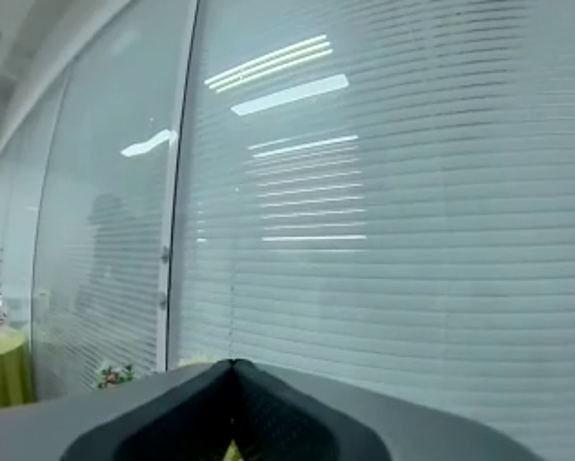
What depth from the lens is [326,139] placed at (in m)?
0.407

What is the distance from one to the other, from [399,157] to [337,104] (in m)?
0.127

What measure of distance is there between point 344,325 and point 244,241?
0.209 m

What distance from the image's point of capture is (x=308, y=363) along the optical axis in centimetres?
39.1

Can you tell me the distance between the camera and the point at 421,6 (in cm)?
34.3

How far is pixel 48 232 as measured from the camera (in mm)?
863

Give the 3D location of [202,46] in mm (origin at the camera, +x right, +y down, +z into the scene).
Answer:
(-190, -444, 561)

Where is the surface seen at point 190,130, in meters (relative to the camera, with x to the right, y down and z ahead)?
(-0.208, -0.220, 0.550)

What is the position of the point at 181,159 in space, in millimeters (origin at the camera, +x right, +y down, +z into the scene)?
(-228, -155, 553)

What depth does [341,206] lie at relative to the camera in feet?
1.280

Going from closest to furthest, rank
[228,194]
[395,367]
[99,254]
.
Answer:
1. [395,367]
2. [228,194]
3. [99,254]

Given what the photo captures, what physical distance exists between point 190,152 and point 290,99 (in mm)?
242

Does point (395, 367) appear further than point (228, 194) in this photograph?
No

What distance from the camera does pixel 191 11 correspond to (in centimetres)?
59.5

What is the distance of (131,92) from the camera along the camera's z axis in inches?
26.85

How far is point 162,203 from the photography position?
56.7cm

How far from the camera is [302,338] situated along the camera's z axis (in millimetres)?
399

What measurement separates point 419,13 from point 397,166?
0.826 ft

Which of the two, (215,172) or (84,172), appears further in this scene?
(84,172)

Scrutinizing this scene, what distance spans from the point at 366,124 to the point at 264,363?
0.397 meters

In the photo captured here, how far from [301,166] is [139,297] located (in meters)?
0.477

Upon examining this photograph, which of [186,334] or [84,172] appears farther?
[84,172]

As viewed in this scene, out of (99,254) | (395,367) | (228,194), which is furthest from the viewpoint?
(99,254)
